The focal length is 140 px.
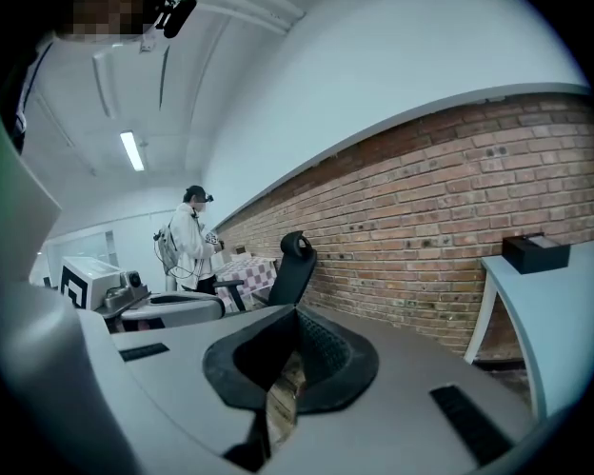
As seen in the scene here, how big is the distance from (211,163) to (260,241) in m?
1.941

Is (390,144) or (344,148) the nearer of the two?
(390,144)

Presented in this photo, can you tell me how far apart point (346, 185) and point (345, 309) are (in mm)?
881

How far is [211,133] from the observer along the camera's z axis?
2.075 metres

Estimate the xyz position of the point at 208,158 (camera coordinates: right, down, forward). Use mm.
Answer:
(-1796, -1606, 2444)

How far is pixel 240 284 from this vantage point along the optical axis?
1061 mm

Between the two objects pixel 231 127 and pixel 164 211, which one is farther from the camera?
pixel 164 211

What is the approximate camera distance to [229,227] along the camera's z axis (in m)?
2.516

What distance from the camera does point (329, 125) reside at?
64.1 centimetres

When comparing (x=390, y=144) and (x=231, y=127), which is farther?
(x=231, y=127)

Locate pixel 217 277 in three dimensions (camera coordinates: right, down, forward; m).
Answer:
(-0.731, 0.370, 1.205)

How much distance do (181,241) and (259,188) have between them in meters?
0.827

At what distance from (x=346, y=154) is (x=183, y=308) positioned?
0.940m

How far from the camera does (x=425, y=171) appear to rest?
493 millimetres

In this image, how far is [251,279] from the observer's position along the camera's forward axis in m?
1.315

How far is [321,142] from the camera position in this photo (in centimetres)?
70.8

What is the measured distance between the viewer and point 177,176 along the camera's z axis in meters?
2.855
